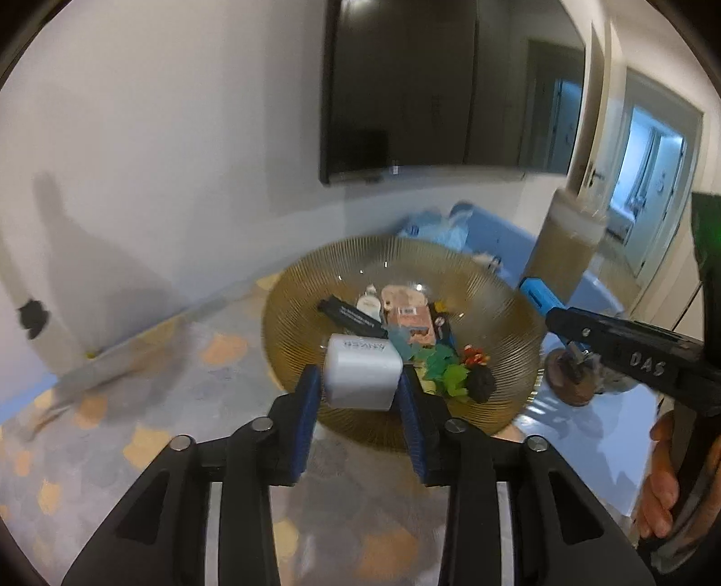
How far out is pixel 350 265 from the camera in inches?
13.22

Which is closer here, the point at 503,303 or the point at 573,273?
the point at 573,273

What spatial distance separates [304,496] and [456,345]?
8.80 inches

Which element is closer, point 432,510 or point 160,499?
point 160,499

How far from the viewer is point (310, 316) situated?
291mm

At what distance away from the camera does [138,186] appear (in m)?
0.207

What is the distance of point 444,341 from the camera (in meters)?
0.296

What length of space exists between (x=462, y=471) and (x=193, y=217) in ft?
1.099

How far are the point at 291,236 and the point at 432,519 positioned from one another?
0.371 meters

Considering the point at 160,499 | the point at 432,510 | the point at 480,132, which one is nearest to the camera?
the point at 160,499

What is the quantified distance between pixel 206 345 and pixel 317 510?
211mm

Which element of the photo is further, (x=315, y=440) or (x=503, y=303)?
(x=503, y=303)

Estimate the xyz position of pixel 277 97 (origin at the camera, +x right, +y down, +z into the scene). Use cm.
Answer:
(-9.4, -22.5, 25.1)

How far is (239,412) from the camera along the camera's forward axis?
0.740 feet

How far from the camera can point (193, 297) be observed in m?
0.321

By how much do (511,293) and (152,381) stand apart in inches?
16.22

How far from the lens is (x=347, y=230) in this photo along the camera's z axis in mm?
435

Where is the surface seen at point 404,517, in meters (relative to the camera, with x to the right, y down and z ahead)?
(0.035, 0.176, 0.164)

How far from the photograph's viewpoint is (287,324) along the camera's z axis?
258mm

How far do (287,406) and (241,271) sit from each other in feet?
1.018

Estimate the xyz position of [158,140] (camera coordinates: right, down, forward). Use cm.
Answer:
(-20.6, -15.8, 19.6)

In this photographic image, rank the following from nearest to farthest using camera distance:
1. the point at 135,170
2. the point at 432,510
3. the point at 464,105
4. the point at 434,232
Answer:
the point at 432,510 → the point at 135,170 → the point at 464,105 → the point at 434,232

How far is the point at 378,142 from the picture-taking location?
0.251m
